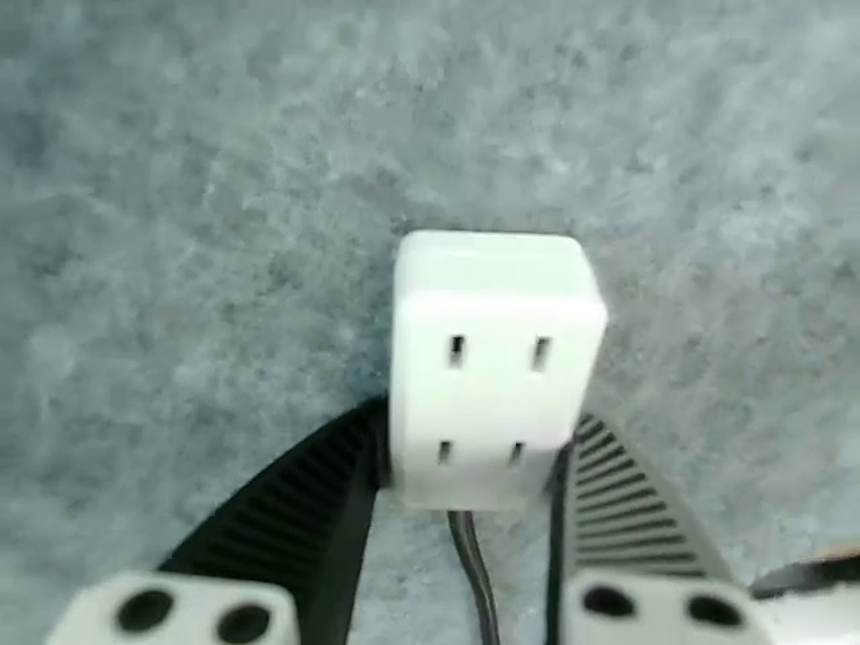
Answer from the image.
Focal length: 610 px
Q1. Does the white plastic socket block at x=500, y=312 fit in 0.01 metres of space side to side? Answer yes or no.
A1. no

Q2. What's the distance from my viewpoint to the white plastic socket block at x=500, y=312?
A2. 0.091 metres

